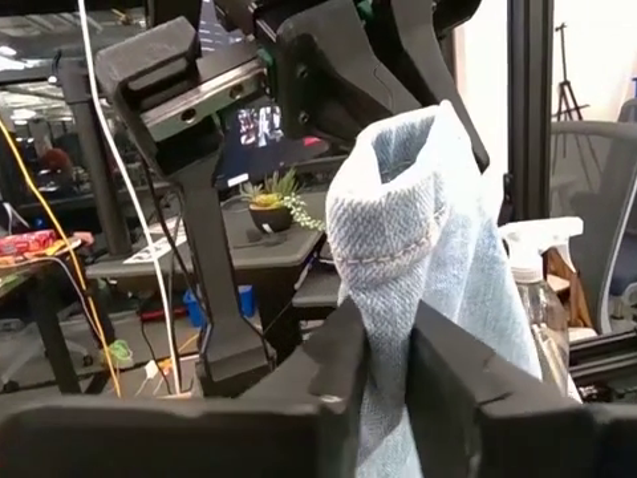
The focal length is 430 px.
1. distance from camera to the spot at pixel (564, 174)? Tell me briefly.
About 117.4 cm from the camera.
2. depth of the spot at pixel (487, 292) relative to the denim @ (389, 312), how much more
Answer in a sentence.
The spot at pixel (487, 292) is 4.0 cm farther back.
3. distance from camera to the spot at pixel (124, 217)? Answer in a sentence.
That's 95.4 cm.
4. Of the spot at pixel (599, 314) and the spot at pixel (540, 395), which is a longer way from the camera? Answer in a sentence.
The spot at pixel (599, 314) is deeper.
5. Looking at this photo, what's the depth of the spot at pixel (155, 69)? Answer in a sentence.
It's 13.4 cm away.
